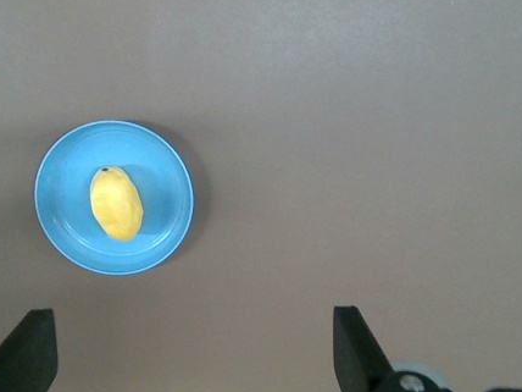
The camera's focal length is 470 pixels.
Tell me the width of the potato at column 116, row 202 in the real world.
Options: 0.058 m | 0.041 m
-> 0.058 m
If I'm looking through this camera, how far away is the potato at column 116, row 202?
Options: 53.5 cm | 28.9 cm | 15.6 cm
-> 53.5 cm
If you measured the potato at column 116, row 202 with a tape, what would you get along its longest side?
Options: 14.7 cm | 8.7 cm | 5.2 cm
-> 8.7 cm
